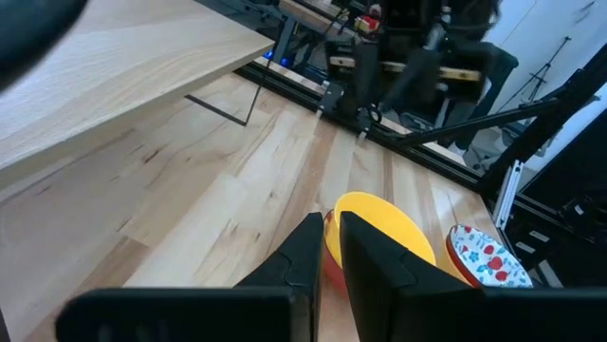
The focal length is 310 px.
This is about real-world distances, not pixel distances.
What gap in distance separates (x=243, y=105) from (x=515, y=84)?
4295 mm

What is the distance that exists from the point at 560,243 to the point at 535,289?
890mm

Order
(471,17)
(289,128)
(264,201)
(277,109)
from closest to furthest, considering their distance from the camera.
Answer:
(471,17) → (264,201) → (289,128) → (277,109)

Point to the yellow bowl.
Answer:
(380, 223)

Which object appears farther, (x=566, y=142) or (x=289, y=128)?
(x=566, y=142)

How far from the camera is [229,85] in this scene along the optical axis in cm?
62.0

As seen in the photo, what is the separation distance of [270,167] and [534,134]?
53.8cm

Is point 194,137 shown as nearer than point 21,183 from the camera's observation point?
No

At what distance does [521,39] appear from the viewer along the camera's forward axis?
3.60 m

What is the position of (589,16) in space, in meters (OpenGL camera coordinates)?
(3.051, 1.692, -3.279)

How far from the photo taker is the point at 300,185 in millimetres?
455

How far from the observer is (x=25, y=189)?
0.28m

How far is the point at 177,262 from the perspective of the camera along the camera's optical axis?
0.29 metres

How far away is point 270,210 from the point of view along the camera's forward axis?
390mm

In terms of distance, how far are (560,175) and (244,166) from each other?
3.03 meters

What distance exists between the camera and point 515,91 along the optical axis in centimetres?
381.2

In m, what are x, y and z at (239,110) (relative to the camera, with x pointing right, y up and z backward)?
(-0.120, 0.115, -0.556)

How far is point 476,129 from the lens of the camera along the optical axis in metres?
0.62
